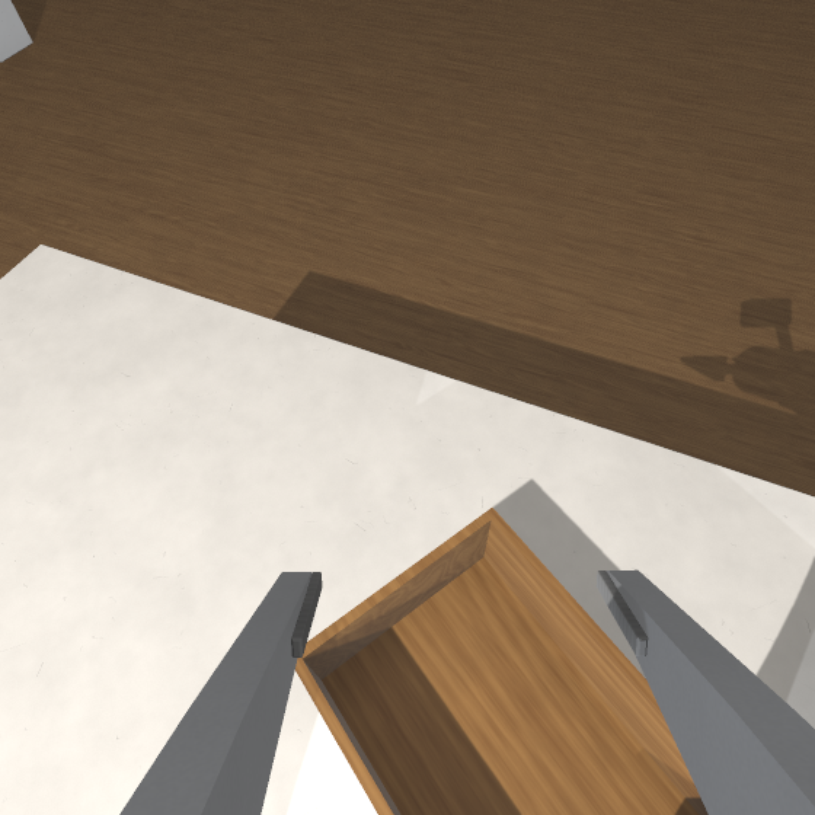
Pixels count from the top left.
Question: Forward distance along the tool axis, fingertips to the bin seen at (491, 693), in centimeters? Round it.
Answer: 25 centimeters

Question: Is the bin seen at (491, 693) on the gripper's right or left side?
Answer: right

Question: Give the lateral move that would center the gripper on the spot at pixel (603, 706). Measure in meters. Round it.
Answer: 0.13 meters right

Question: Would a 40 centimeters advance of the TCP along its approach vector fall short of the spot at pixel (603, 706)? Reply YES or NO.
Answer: NO

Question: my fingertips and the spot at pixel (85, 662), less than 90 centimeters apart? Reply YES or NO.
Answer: YES

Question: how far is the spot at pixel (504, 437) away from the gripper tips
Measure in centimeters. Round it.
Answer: 43 centimeters

